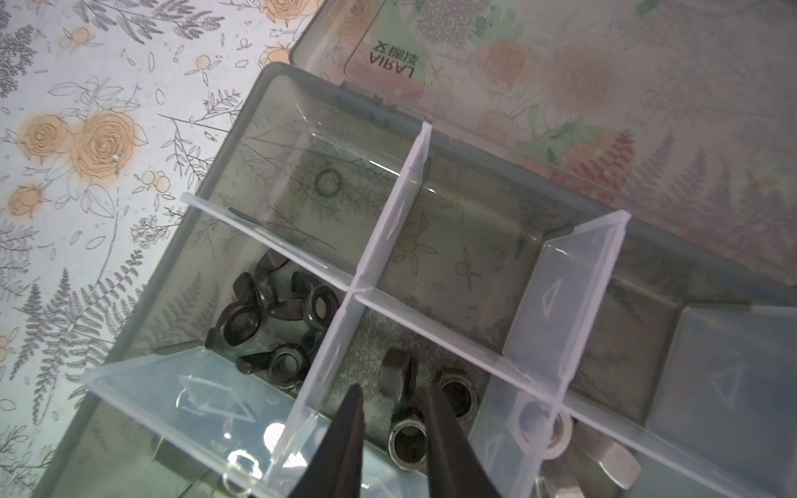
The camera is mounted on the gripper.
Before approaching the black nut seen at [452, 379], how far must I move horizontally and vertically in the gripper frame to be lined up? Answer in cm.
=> It's 2.9 cm right and 2.6 cm down.
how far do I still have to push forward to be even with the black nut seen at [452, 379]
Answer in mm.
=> Still 29 mm.
